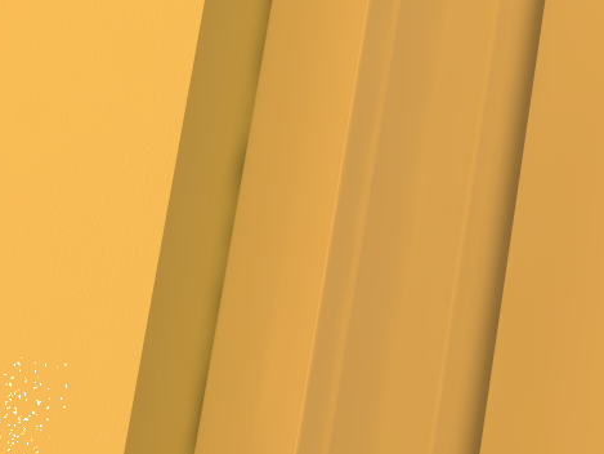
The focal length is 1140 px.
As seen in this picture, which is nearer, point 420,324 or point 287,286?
point 287,286

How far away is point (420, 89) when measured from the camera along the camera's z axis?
0.69 meters

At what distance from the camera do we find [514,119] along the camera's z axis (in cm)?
73

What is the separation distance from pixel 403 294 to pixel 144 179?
177mm

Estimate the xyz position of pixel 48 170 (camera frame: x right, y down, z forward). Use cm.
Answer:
(-15, -3, 68)

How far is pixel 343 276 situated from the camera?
0.65 meters

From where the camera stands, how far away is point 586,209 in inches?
27.3

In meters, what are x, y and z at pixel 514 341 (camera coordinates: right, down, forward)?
(0.13, 0.07, 0.71)

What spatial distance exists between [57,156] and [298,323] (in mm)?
176

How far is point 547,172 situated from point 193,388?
0.83ft

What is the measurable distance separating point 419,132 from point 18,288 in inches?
10.2

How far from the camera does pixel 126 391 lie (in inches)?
24.7

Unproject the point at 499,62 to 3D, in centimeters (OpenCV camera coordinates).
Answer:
(12, -10, 70)

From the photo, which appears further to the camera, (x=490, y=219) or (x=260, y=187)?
(x=490, y=219)

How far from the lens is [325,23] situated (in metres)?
0.66

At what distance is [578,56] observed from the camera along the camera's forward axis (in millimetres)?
707

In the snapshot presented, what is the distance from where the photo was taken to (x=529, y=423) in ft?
2.29

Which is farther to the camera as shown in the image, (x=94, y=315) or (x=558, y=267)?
(x=558, y=267)

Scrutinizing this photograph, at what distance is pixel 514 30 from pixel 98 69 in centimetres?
26

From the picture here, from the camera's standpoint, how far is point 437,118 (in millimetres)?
707

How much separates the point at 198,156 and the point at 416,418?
20 cm
